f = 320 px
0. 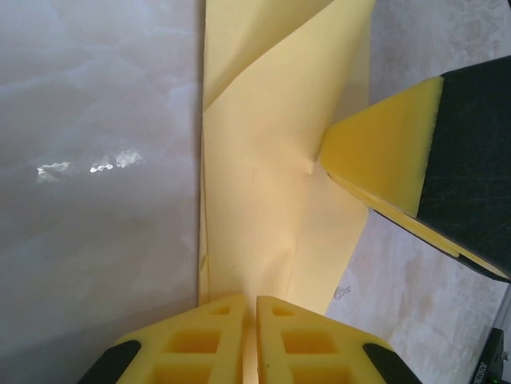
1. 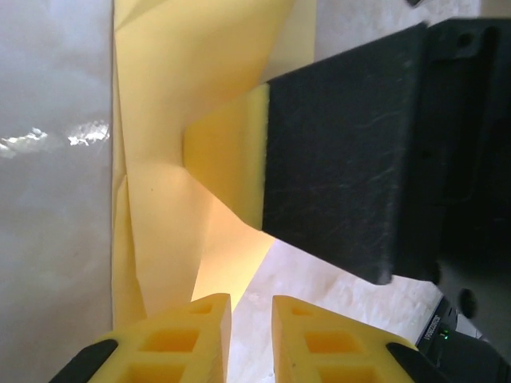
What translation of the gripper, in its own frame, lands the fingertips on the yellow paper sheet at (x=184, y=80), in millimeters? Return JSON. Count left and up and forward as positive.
{"left_mm": 23, "up_mm": 61, "forward_mm": 38}

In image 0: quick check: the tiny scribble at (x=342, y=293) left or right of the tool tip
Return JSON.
{"estimate": "right"}

